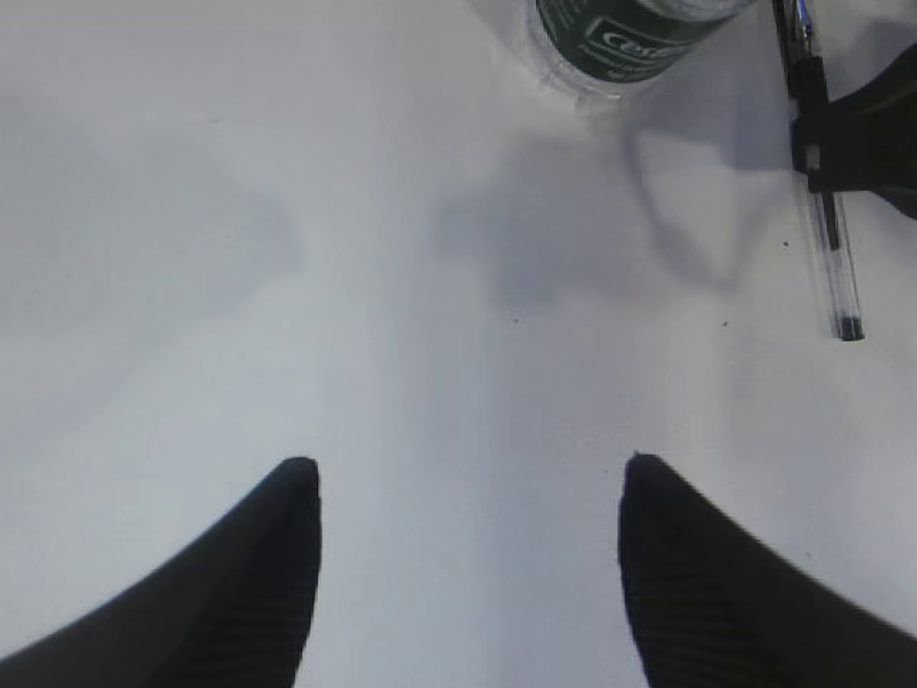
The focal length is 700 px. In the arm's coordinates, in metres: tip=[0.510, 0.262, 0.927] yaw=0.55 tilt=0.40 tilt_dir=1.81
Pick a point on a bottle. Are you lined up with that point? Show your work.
Bottle: pixel (631, 35)
Where the gripper would land: (416, 407)
Gap right in the image ≈ 0.057 m
Gap up in the image ≈ 0.115 m
Image right, in the arm's axes = (cos(yaw), sin(yaw)) = (cos(0.55), sin(0.55)) = (0.853, 0.523)
Image up, in the arm's axes = (-sin(yaw), cos(yaw)) = (-0.523, 0.853)
Move = gap right × image right + gap up × image up = 0.057 × (0.853, 0.523) + 0.115 × (-0.523, 0.853) = (-0.012, 0.128) m
Goal = tip + move = (0.510, 0.262) + (-0.012, 0.128) = (0.498, 0.390) m
Length of the move = √((-0.012)² + 0.128²) = 0.129 m
Lined up (within 0.02 m)? 0.129 ≥ 0.02, so no
